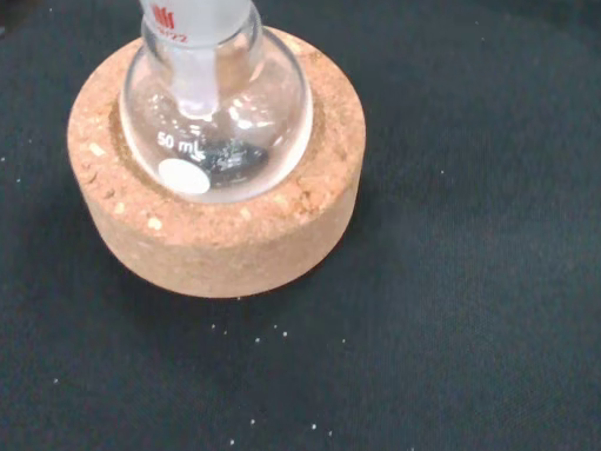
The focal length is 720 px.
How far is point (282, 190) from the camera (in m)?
0.182
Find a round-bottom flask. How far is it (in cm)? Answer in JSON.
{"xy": [224, 147], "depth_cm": 17.6}
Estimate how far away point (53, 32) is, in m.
0.246
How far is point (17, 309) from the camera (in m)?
0.189
